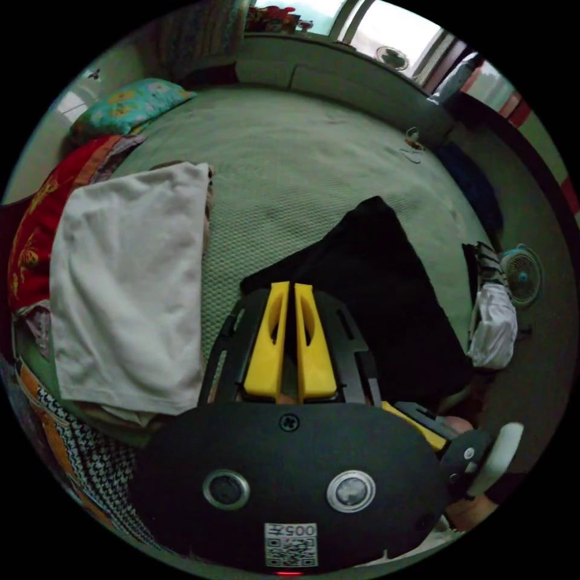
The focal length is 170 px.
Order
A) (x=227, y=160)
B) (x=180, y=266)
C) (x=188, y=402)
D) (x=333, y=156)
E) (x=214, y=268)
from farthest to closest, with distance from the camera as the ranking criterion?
(x=333, y=156)
(x=227, y=160)
(x=214, y=268)
(x=180, y=266)
(x=188, y=402)

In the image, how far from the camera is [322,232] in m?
0.337

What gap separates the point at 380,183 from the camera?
0.451m

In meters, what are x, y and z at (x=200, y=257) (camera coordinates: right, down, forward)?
(-0.134, -0.053, 0.222)

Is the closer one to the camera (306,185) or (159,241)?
(159,241)

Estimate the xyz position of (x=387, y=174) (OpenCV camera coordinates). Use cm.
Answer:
(36.2, -45.3, 48.9)

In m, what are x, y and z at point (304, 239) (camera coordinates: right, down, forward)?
(0.023, -0.108, 0.323)

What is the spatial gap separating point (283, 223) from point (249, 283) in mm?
143

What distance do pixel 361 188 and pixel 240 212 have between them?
1.152 ft

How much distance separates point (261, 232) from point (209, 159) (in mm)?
292

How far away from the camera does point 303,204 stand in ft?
1.126

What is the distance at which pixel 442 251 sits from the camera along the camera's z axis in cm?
43.4

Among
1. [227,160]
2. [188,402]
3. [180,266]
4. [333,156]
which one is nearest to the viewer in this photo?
[188,402]

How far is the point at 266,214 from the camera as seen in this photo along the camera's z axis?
318 mm

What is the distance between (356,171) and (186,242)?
1.750 feet

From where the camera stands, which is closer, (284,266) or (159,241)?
(159,241)

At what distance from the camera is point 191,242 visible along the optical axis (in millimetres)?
211

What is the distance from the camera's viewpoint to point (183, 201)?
0.671ft

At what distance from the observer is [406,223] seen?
421 millimetres

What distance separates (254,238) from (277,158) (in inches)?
10.92

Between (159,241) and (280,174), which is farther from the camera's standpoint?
(280,174)

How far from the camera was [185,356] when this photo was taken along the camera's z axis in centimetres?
17.8

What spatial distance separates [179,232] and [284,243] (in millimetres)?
184
